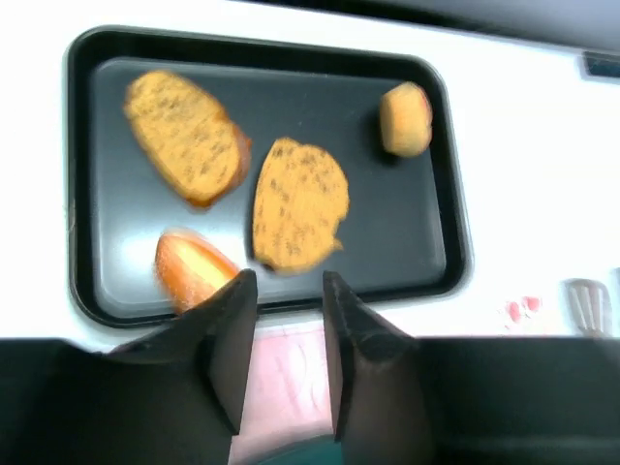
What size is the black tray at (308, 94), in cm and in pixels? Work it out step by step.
Actual size ~ 34.0 cm
Edges: (68, 177), (456, 170)
Size in pixels = sqrt((456 - 68)**2 + (177 - 170)**2) = 388 px
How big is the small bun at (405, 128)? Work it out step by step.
Actual size ~ 6.6 cm
Edges: (405, 82), (405, 156)
Size in pixels = 156 - 82 = 74 px
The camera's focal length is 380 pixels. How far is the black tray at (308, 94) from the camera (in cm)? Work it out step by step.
Depth = focal length * actual size / size in pixels = 380 * 34.0 / 388 = 33.3 cm
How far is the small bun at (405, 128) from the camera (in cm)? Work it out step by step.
Depth = focal length * actual size / size in pixels = 380 * 6.6 / 74 = 33.9 cm
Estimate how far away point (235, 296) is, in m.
0.112
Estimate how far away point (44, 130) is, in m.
0.292
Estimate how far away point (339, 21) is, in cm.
38.3
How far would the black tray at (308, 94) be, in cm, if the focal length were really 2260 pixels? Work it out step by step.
Depth = focal length * actual size / size in pixels = 2260 * 34.0 / 388 = 198.0 cm
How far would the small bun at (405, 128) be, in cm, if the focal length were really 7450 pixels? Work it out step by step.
Depth = focal length * actual size / size in pixels = 7450 * 6.6 / 74 = 664.5 cm
